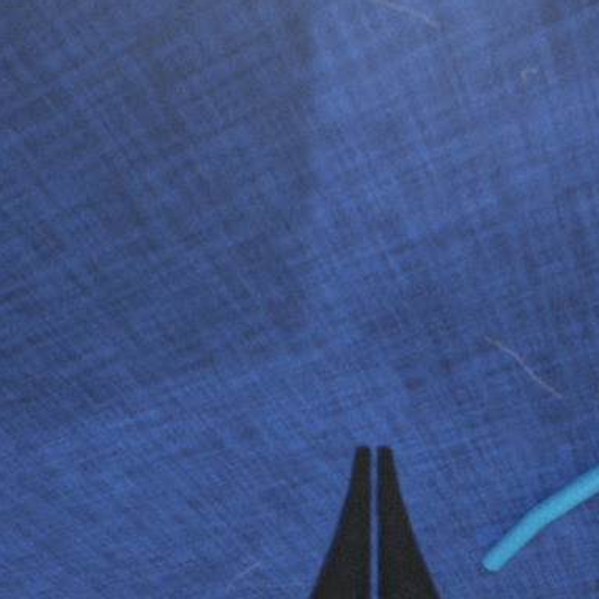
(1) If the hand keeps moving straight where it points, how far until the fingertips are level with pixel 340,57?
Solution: Around 6.8cm
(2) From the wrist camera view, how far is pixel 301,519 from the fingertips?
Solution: Around 12.8cm
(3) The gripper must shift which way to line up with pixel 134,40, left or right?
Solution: Left
